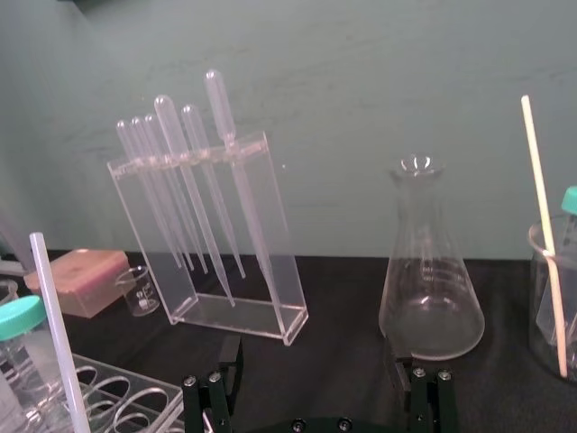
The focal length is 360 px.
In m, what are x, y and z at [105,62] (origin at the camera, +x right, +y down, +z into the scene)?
(-0.438, -0.374, 0.824)

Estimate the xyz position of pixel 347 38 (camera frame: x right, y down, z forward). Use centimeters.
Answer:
(9.2, -30.4, 58.4)

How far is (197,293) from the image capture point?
43.7 cm

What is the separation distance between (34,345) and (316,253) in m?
0.614

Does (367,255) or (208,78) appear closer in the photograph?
(208,78)

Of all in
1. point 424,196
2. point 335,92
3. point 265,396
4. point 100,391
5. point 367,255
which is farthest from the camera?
point 367,255

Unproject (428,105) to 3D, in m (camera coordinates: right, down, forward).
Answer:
(0.223, -0.190, 0.576)

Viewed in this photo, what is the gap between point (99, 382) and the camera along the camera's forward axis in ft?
1.077

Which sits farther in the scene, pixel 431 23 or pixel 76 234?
pixel 76 234

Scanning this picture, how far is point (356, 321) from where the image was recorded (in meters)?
0.335

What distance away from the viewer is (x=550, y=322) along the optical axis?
0.241m

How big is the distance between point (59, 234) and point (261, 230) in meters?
1.257

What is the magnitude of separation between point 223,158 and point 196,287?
0.787 feet

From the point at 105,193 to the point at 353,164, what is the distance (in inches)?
29.89

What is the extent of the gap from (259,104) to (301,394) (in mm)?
573

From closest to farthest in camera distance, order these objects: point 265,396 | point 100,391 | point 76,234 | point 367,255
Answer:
point 265,396 < point 100,391 < point 367,255 < point 76,234

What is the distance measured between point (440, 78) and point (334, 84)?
0.176 meters

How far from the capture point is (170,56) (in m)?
0.743

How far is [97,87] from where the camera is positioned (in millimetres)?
867

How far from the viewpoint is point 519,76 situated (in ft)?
1.667

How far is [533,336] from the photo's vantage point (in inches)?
10.25

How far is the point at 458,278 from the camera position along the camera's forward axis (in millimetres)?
272

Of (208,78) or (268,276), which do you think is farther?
(268,276)
